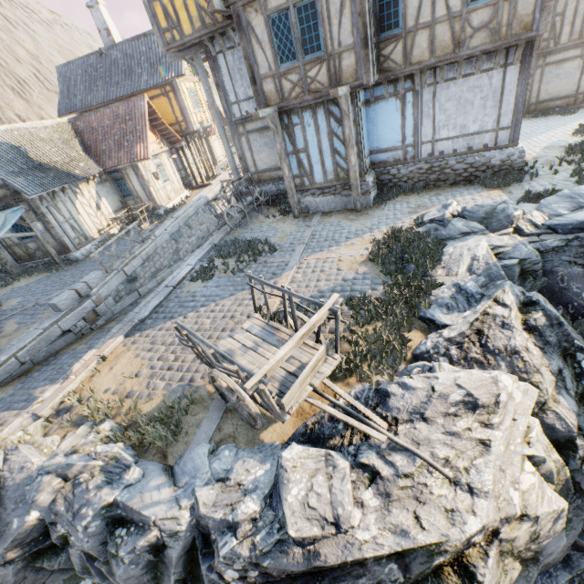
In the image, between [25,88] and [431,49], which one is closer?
[431,49]

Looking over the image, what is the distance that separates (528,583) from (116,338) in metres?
9.58

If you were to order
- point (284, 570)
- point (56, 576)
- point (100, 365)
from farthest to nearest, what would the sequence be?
point (100, 365), point (56, 576), point (284, 570)

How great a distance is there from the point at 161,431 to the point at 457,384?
4.64 meters

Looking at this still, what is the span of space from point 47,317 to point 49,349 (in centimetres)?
135

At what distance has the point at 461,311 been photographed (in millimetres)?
5539

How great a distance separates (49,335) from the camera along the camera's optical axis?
9430 mm

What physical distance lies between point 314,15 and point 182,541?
12553 mm

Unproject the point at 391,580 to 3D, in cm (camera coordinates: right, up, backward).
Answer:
(104, -301, -304)

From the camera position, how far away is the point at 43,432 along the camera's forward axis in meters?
5.80

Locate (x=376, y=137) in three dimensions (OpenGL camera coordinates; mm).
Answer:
(3311, 6067, -11453)

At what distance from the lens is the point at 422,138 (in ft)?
35.9

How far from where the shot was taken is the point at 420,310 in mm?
5949

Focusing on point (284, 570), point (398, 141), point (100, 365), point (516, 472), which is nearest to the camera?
point (284, 570)

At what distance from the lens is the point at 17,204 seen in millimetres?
13836

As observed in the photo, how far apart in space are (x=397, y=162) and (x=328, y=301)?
9.82 meters

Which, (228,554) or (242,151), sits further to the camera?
(242,151)

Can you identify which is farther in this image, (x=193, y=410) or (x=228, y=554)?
(x=193, y=410)

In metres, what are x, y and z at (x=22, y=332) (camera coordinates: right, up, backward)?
(-9.04, -1.36, -9.79)

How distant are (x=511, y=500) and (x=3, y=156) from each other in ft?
67.9

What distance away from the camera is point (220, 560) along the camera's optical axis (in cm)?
340

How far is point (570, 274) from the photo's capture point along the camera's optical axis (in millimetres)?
6410

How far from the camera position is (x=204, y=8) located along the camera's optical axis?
10.8 m
